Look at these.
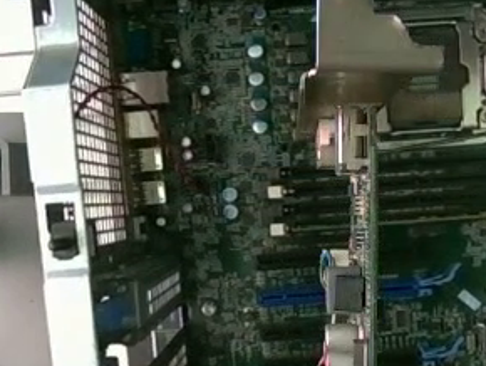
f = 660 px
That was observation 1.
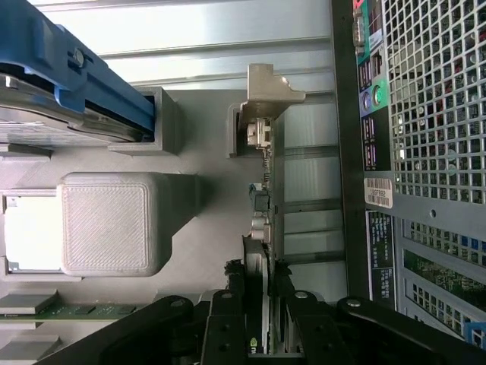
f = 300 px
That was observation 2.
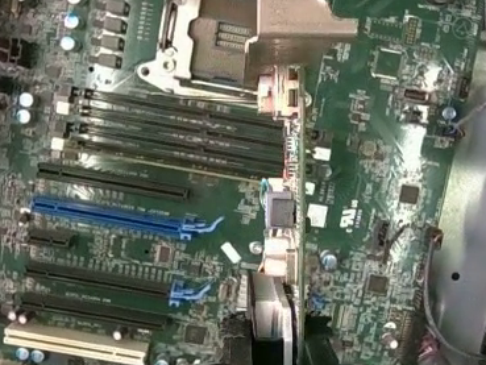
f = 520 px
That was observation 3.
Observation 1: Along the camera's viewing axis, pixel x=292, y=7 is 37.8 cm out.
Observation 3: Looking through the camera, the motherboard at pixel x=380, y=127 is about 31.0 cm away.
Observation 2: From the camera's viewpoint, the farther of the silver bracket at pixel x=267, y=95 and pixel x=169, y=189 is the silver bracket at pixel x=267, y=95.
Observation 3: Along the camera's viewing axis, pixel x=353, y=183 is 31.3 cm out.
